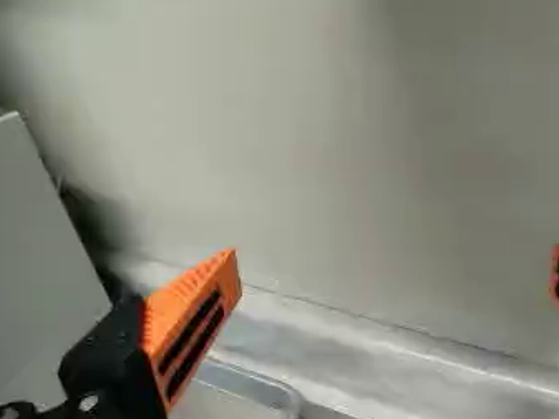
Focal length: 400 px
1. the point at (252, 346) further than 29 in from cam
No
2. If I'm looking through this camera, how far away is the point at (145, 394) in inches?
5.4
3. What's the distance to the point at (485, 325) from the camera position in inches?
13.8
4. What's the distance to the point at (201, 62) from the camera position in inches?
13.9
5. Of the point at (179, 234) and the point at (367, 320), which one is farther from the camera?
point at (179, 234)
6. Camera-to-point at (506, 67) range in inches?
8.7
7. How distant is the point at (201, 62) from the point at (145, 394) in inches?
11.1
